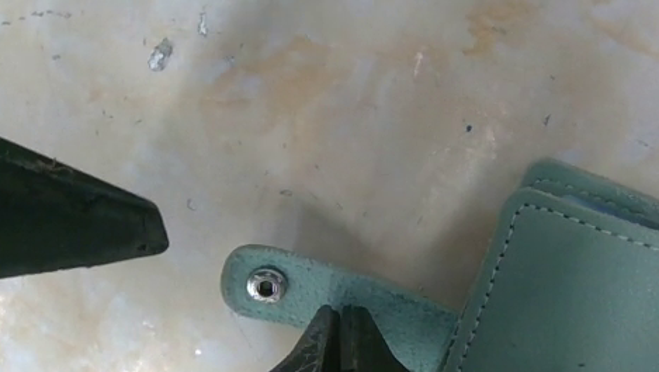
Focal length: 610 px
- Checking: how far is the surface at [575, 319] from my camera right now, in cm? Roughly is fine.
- 11 centimetres.
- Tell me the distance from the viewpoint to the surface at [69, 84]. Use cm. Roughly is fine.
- 18 centimetres.
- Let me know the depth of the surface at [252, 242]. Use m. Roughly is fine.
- 0.16 metres.
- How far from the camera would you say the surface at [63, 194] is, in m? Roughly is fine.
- 0.11 metres.
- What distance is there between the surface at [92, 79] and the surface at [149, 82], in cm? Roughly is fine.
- 2 centimetres.
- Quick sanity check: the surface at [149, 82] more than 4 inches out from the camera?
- Yes.
